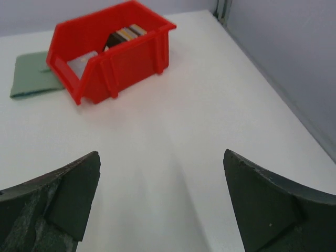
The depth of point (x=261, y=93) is 13.1 inches.
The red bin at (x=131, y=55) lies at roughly 11.6 inches from the camera.
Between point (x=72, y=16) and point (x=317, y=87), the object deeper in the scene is point (x=72, y=16).
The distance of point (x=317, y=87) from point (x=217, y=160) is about 8.5 inches.
